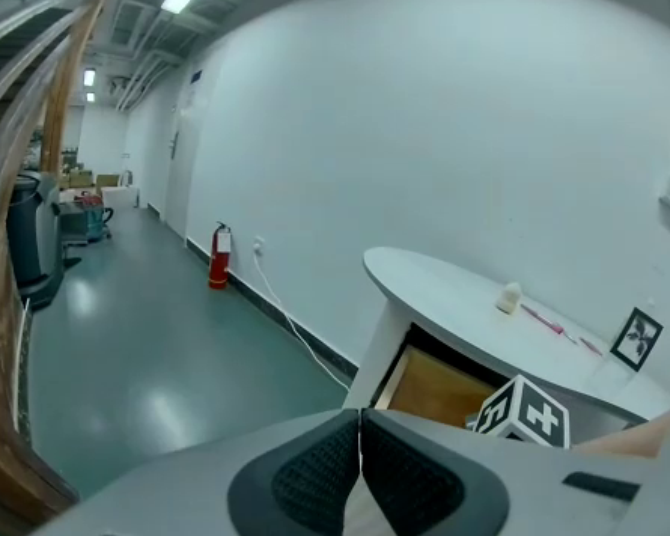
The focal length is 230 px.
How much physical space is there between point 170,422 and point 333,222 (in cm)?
111.1

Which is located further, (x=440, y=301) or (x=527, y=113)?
(x=527, y=113)

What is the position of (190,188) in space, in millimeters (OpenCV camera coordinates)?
(-1469, -825, 2131)

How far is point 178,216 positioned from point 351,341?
2491 millimetres

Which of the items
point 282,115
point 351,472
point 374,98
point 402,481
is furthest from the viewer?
point 282,115

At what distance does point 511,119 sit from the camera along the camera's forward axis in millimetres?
619

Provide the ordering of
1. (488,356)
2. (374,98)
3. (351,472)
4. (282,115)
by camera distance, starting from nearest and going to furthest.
(351,472) → (488,356) → (374,98) → (282,115)

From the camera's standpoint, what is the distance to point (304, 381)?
1.061m

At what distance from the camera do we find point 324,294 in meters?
1.188

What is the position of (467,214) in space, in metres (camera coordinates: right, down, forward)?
(0.476, -0.206, 0.752)

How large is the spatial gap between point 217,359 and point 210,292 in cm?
69.1

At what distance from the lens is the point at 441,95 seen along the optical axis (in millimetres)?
755

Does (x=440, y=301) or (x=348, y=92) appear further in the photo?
(x=348, y=92)

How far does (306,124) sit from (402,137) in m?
0.579

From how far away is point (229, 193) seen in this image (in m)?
1.656

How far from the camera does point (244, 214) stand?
155.1cm

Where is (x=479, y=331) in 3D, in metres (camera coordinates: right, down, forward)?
(0.183, 0.078, 0.248)

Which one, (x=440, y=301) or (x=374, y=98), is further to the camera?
(x=374, y=98)

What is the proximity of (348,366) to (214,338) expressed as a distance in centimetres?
76.5

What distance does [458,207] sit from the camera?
30.29 inches

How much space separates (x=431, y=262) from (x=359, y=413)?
1.854ft

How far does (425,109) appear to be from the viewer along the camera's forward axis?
0.801 metres

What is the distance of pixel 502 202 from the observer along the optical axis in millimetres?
675
